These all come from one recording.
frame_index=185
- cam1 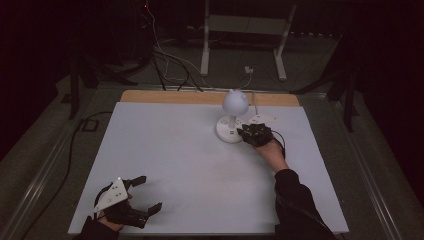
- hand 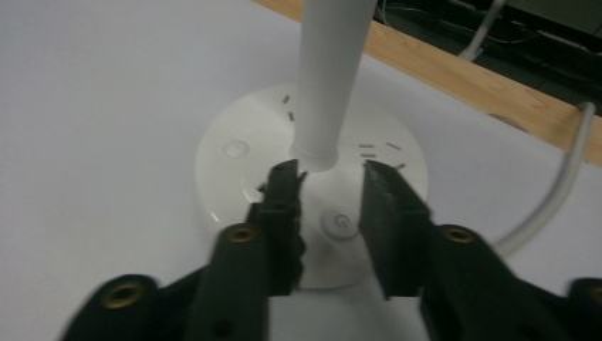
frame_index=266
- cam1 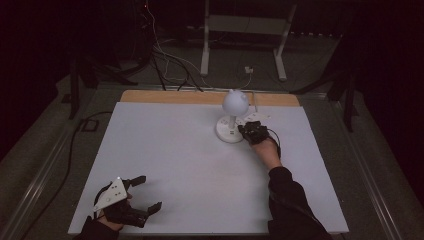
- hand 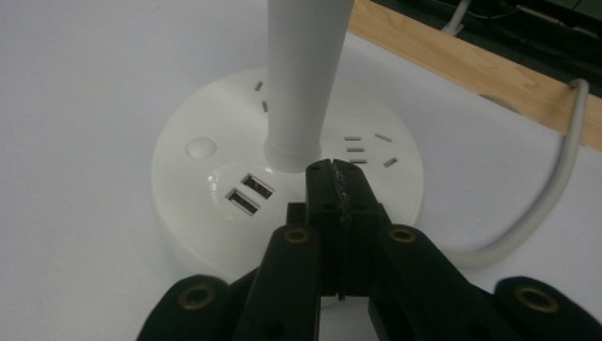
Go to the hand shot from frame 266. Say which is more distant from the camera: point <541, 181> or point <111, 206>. point <541, 181>
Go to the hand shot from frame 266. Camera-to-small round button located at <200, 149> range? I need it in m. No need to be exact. 0.13 m
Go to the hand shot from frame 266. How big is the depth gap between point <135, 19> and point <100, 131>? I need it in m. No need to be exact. 0.06 m
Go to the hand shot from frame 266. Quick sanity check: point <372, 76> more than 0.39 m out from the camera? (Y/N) N
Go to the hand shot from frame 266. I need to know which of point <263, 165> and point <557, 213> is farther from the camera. point <557, 213>
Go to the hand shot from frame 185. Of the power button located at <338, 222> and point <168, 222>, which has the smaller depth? the power button located at <338, 222>
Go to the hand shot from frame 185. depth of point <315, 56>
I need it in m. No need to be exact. 0.10 m
